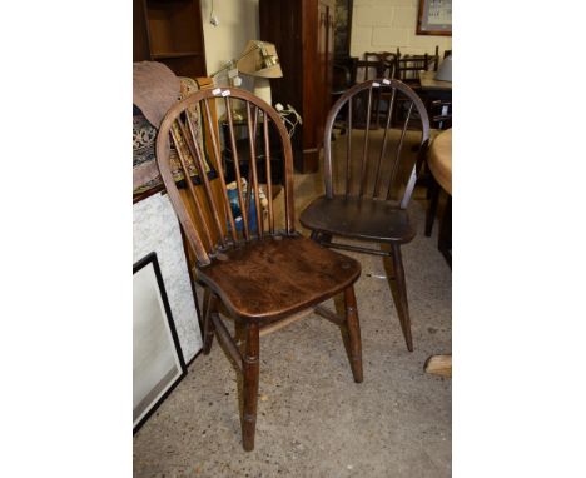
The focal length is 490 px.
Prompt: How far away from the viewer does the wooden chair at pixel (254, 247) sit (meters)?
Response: 1.4 m

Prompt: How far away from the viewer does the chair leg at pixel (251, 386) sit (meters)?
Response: 1.2 m

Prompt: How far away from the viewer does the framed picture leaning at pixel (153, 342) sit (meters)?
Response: 1.4 m

